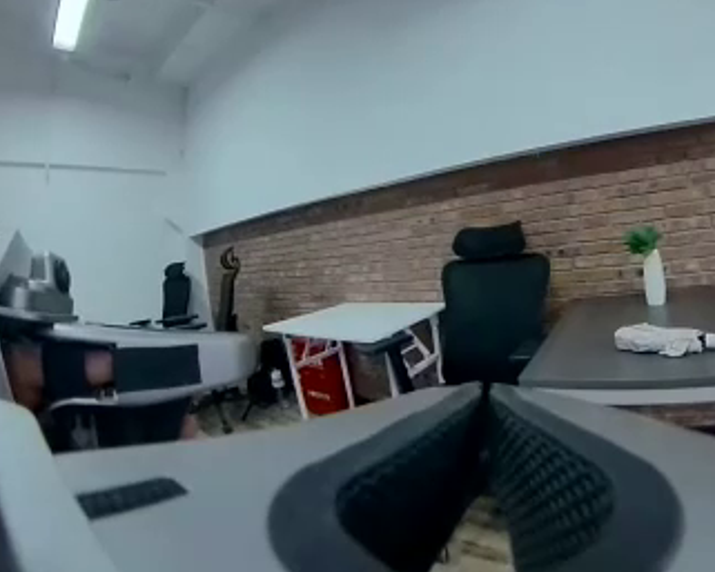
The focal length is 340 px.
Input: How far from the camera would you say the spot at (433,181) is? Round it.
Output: 1.7 m
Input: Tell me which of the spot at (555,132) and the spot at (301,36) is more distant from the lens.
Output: the spot at (301,36)
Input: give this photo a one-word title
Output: office
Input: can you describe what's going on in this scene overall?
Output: it's an indoor room with several desks and tables, some dark chairs with headrests, and a wall that's white on top and reddish-brown below. a white vase with green leaves and a crumpled white item sit on a dark tabletop at the right. the gripper's dark textured fingers stick into view at the bottom.
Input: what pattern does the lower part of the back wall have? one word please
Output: brick
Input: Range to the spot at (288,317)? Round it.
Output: 2.8 m
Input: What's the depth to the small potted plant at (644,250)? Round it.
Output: 0.9 m
